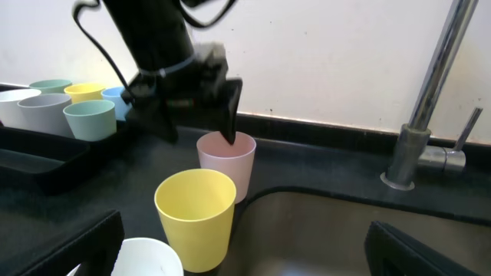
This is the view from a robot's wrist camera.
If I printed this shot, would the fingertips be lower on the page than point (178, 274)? No.
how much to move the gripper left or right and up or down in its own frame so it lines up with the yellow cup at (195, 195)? The sideways and vertical offset from the gripper's axis to the yellow cup at (195, 195) is 56 mm left and 104 mm down.
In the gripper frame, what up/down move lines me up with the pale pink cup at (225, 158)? The gripper's vertical error to the pale pink cup at (225, 158), expressed in its own frame, is 81 mm down.
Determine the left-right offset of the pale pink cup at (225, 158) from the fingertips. 25 mm left to line up with the pale pink cup at (225, 158).
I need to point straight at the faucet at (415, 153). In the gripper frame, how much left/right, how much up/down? In gripper coordinates, pointing the fingers straight at the faucet at (415, 153) calls for a shift of 235 mm right and 106 mm down.
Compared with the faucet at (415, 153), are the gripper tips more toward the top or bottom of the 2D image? The gripper tips are nearer the bottom of the 2D image than the faucet at (415, 153).
